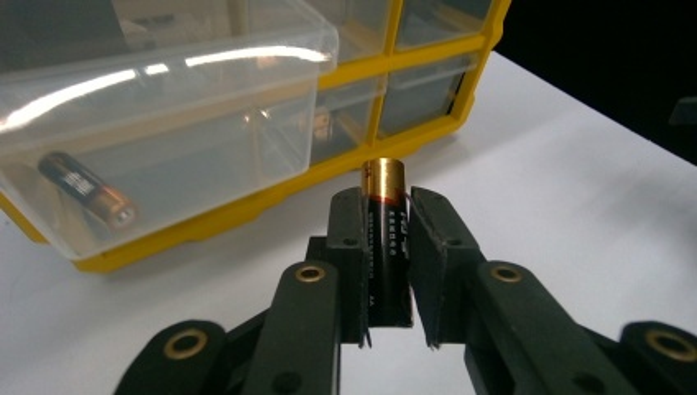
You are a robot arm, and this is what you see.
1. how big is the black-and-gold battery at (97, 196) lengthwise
3.8 cm
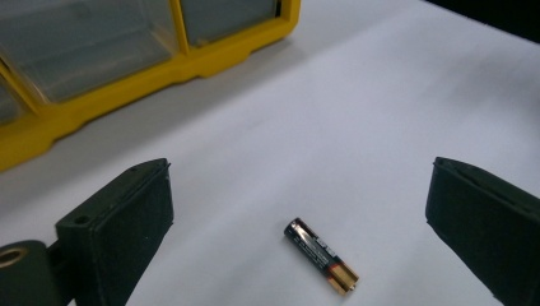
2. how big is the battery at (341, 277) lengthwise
5.0 cm
